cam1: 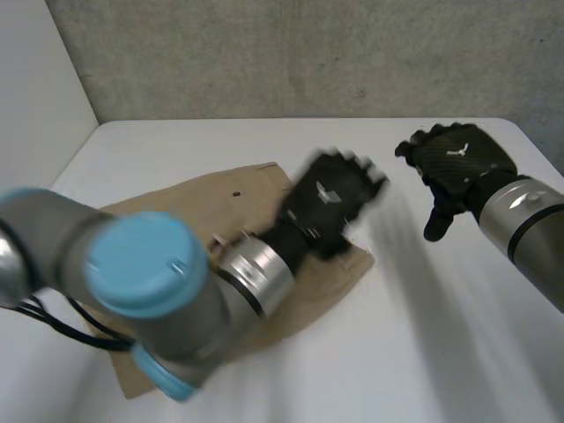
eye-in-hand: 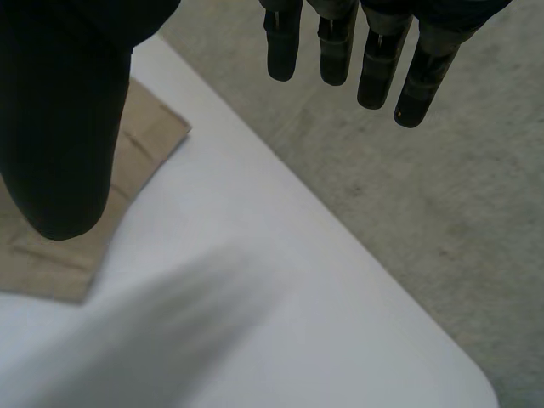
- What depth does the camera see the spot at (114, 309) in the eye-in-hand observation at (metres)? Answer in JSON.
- {"value_m": 0.293}
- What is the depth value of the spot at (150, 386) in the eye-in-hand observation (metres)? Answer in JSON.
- {"value_m": 0.265}
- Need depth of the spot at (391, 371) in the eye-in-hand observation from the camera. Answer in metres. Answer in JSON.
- {"value_m": 0.469}
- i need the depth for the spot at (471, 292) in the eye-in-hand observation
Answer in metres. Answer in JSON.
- {"value_m": 0.620}
